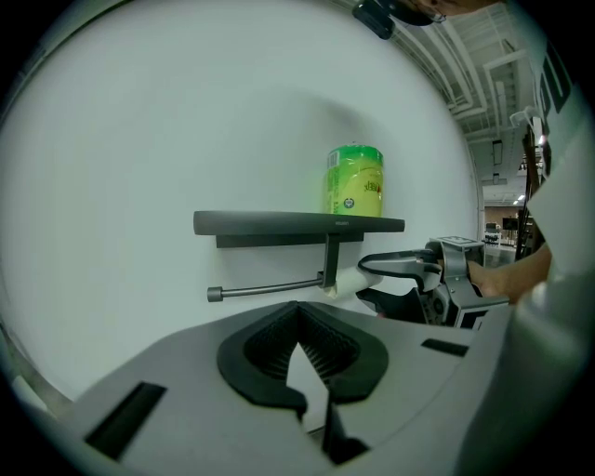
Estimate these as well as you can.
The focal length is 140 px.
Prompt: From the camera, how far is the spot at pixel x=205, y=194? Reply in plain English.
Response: The spot at pixel x=205, y=194 sits 0.178 metres from the camera.

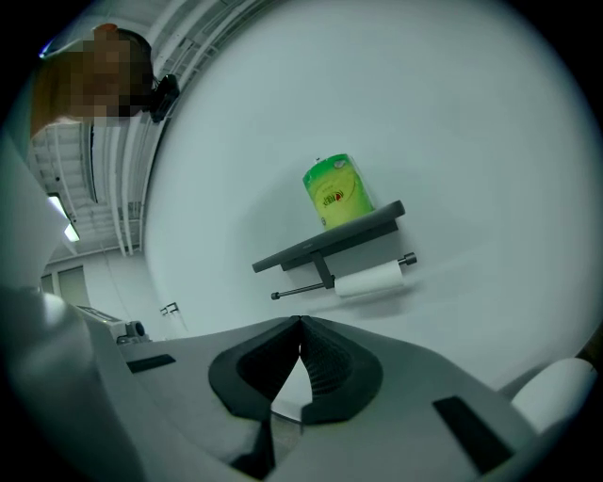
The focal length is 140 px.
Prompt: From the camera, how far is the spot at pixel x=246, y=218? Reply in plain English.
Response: The spot at pixel x=246, y=218 sits 0.403 metres from the camera.

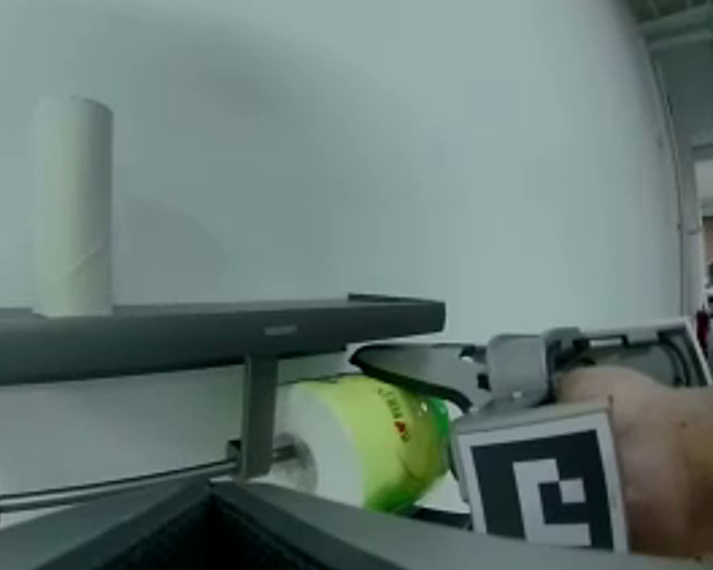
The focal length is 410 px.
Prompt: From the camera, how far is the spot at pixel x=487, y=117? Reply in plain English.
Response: The spot at pixel x=487, y=117 sits 0.517 metres from the camera.

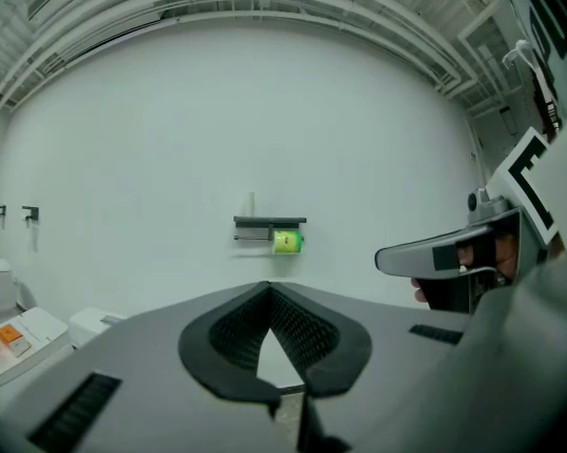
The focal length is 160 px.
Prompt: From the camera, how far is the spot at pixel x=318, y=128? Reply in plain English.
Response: The spot at pixel x=318, y=128 sits 0.724 metres from the camera.

